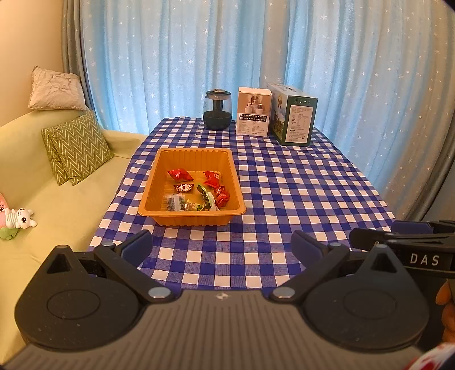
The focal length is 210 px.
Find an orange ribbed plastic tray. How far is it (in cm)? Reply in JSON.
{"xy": [196, 161], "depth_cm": 62.3}
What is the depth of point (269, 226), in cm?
47.1
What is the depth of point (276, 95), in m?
0.81
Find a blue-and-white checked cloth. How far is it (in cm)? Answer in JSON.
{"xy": [310, 189], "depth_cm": 58.7}
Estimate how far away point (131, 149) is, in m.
1.31
